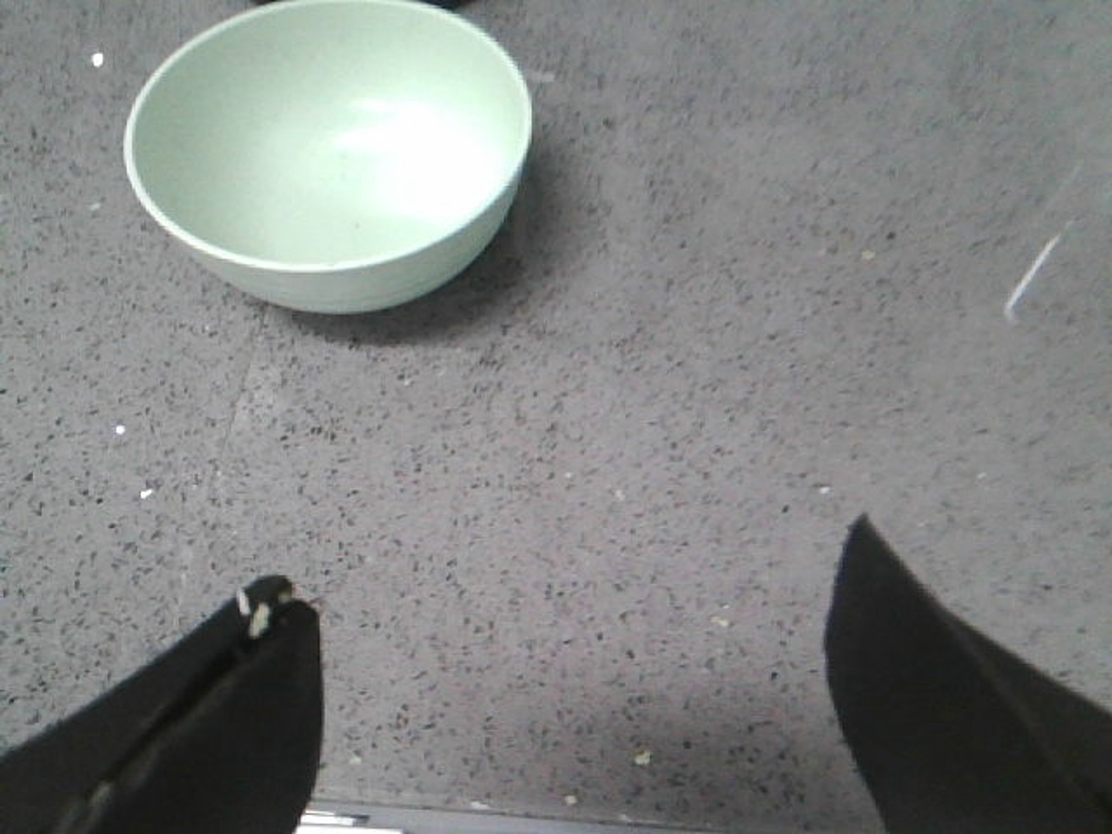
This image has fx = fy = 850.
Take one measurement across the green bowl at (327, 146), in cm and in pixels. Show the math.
Real span ≈ 12.7 cm
Opposite edges: (124, 157), (527, 157)
Span in pixels = 527 − 124 = 403 px
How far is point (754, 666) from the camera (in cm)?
24.2
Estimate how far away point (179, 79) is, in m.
0.30
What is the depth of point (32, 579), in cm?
25.6
